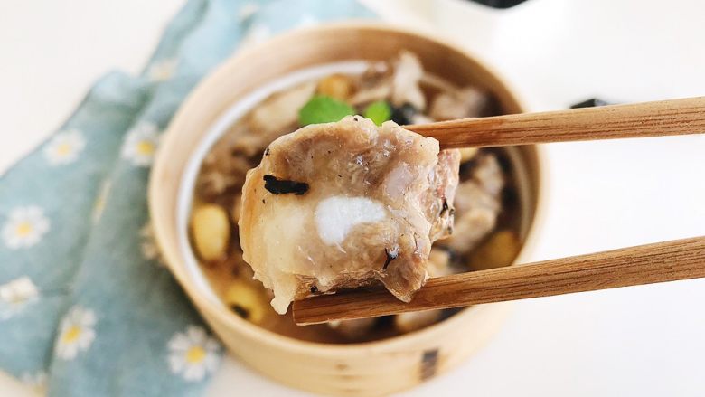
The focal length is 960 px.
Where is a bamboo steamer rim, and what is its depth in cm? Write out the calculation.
Pixel: (223, 311)
Edges: (150, 213), (543, 178)
Apparent span = sqrt((543 - 150)**2 + (213 - 178)**2) = 395 px
Actual span ~ 15.0 cm
Depth = focal length * actual span / apparent span = 960 * 15.0 / 395 = 36.5 cm
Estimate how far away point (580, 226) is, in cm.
39.7
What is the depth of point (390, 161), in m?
0.258
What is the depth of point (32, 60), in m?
0.489
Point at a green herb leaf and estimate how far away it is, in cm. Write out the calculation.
Pixel: (324, 110)
Edges: (298, 114), (352, 107)
Apparent span = sqrt((352 - 298)**2 + (114 - 107)**2) = 54 px
Actual span ~ 2.1 cm
Depth = focal length * actual span / apparent span = 960 * 2.1 / 54 = 37.3 cm
